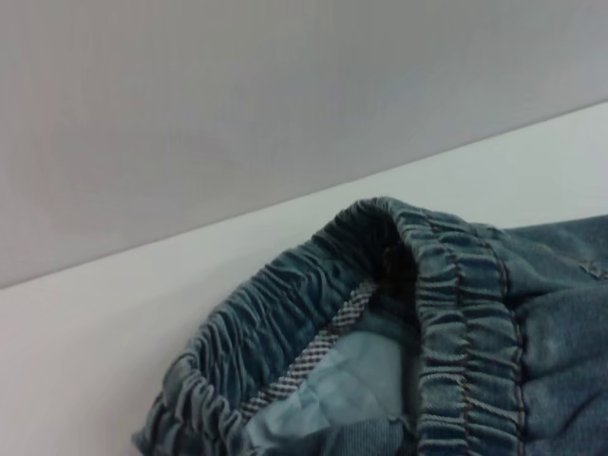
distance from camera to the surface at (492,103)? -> The surface at (492,103) sits about 14.9 inches away.
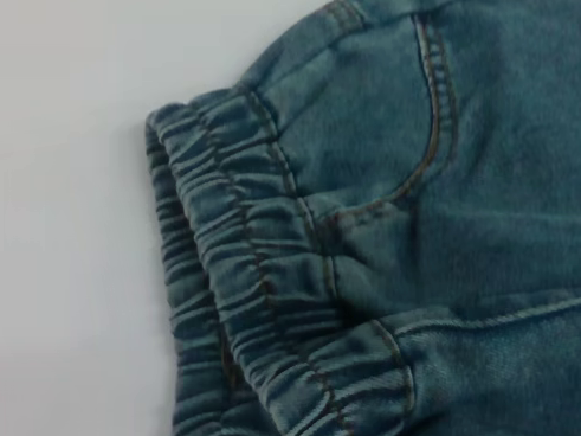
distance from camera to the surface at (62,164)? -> The surface at (62,164) sits about 11.4 inches away.
